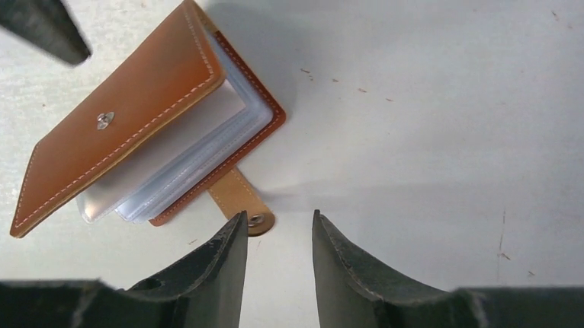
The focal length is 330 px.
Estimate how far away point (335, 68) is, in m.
0.170
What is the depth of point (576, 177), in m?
0.176
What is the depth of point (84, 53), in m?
0.099
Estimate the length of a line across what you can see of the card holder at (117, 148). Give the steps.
Actual span ≈ 11.1 cm
Opposite edges: (64, 119), (284, 116)
Span in the image = √((284 − 64)² + (119 − 116)²) = 220 px
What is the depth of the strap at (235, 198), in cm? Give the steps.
Actual span ≈ 4.1 cm
Opposite edges: (220, 179), (264, 233)
Span in the image = √((264 − 220)² + (233 − 179)²) = 70 px
Depth = focal length × actual span / span in the image = 330 × 4.1 / 70 = 19.3 cm
